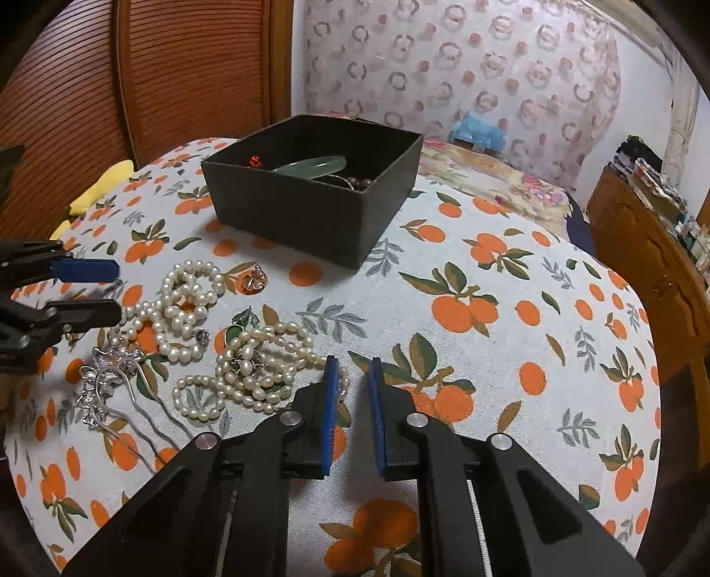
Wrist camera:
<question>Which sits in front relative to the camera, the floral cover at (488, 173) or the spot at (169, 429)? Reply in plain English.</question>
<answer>The spot at (169, 429) is nearer the lens.</answer>
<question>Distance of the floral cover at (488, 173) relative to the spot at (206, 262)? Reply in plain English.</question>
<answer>The distance is about 47.4 inches.</answer>
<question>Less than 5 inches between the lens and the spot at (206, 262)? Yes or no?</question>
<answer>No.</answer>
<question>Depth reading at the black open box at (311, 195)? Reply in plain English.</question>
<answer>Looks like 5.5 inches.</answer>
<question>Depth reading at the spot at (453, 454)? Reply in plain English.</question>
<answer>That's 2.4 inches.</answer>
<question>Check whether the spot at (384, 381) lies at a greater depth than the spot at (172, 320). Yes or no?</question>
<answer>No.</answer>
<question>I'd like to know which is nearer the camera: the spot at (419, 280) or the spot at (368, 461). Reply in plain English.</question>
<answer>That's the spot at (368, 461).</answer>
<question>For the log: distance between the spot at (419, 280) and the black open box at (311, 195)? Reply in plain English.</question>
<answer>approx 3.3 inches</answer>
